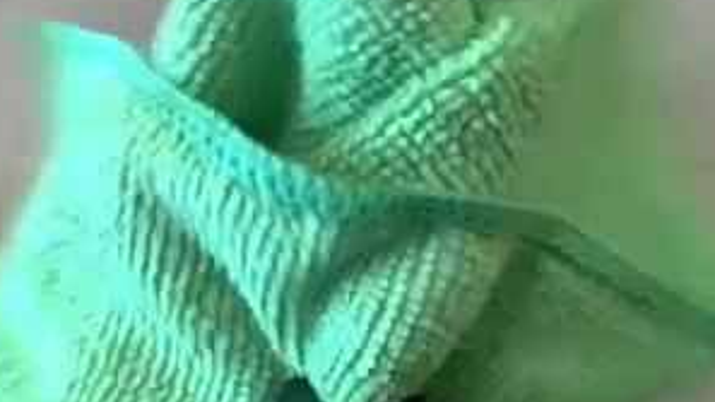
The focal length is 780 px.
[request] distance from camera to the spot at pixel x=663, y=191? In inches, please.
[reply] Depth: 7.8 inches.
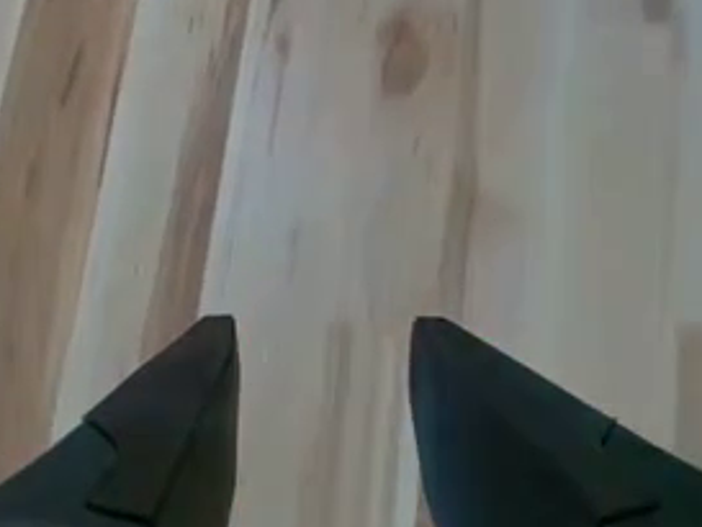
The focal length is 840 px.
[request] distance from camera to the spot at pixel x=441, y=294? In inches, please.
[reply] Depth: 12.7 inches.
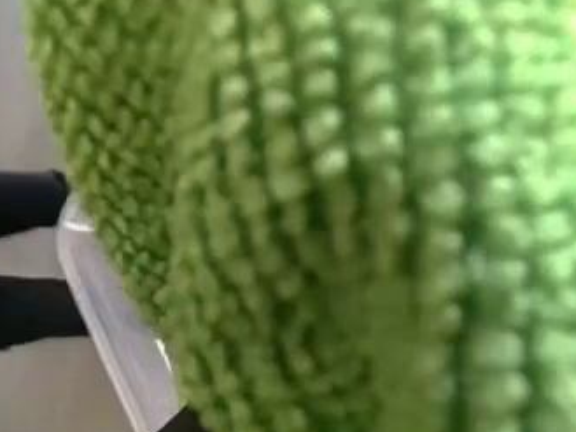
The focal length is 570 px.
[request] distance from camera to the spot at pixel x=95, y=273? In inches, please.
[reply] Depth: 10.4 inches.
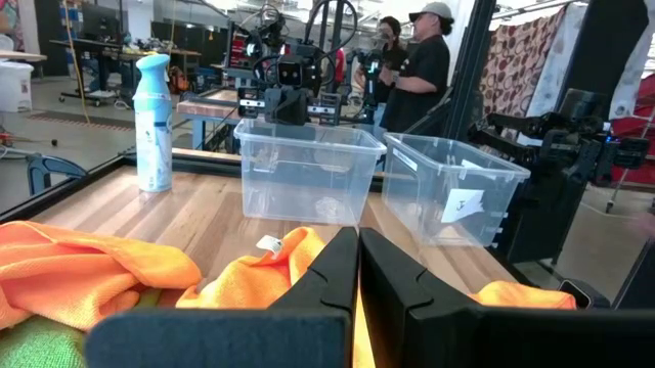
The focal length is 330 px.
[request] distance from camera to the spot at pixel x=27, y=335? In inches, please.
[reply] Depth: 10.1 inches.
